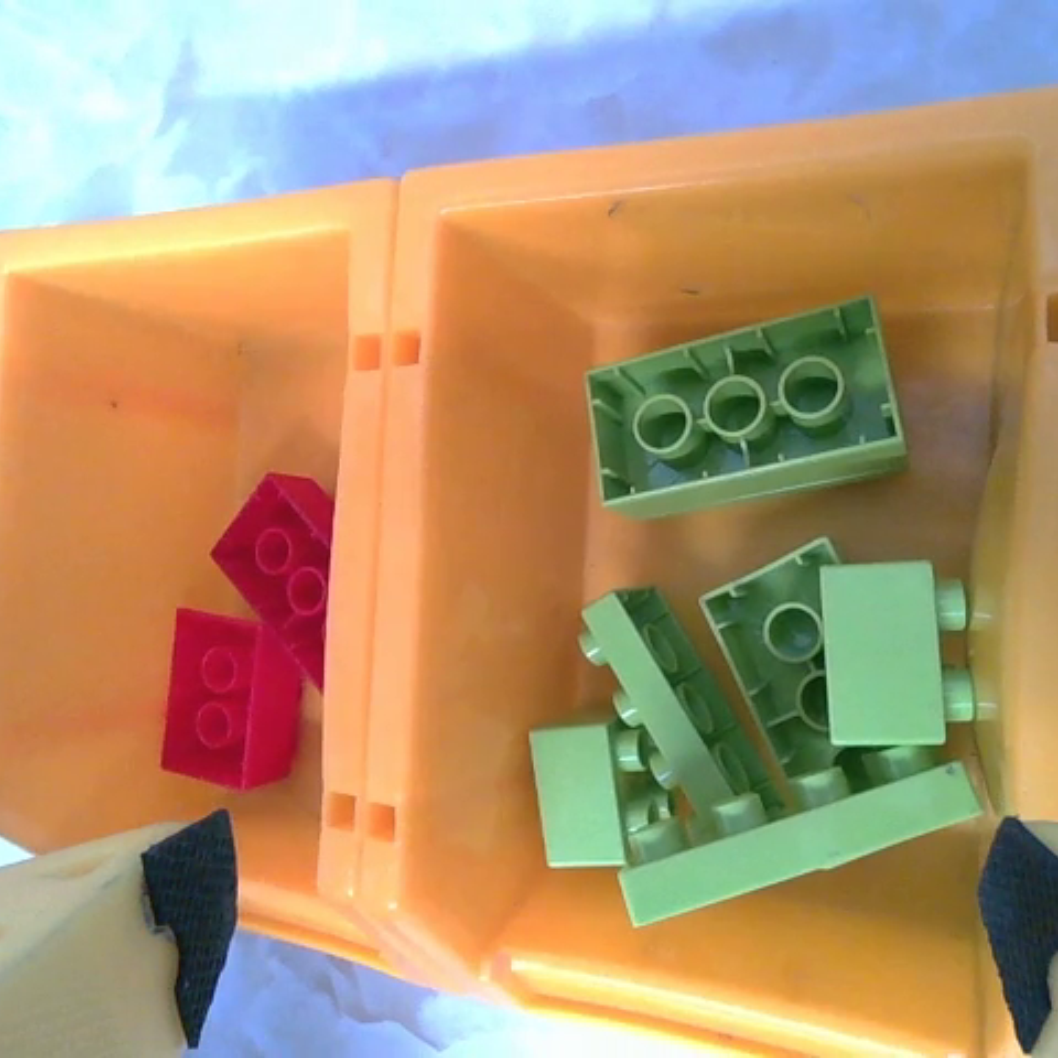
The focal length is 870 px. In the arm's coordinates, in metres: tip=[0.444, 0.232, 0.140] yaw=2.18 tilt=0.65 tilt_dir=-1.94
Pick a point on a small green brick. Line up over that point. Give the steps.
Small green brick: pixel (596, 792)
Where the gripper would land: (783, 735)
Error right in the picture ≈ -0.040 m
Error up in the picture ≈ -0.014 m
Picture right, in the arm's axes = (cos(yaw), sin(yaw)) = (cos(2.18), sin(2.18)) = (-0.572, 0.820)
Picture up, in the arm's axes = (-sin(yaw), cos(yaw)) = (-0.820, -0.572)
Move = error right · picture right + error up · picture up = -0.040 · (-0.572, 0.820) + (-0.014) · (-0.820, -0.572) = (0.034, -0.025) m
New position = tip + move = (0.444, 0.232) + (0.034, -0.025) = (0.478, 0.207) m
Length of the move = √(0.034² + (-0.025)²) = 0.042 m
Lined up to begin with (within 0.02 m)? 0.042 ≥ 0.02, so no
